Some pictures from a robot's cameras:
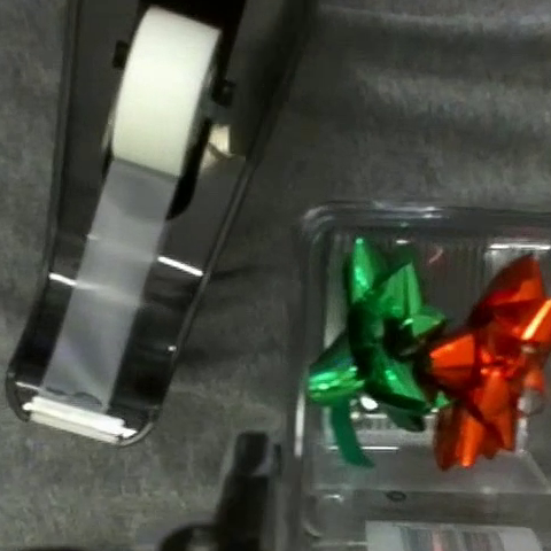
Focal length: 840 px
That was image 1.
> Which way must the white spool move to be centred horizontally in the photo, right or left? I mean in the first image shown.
right
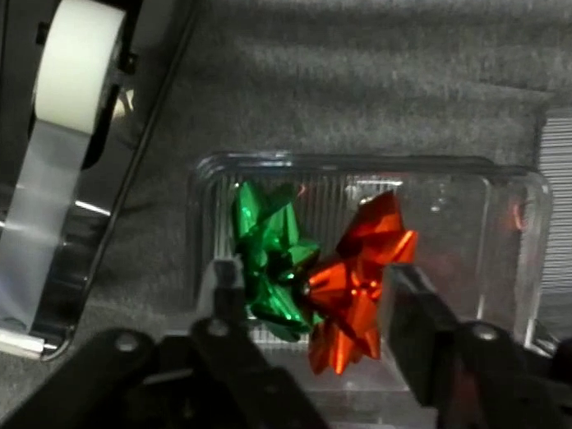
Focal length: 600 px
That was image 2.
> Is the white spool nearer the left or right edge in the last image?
left
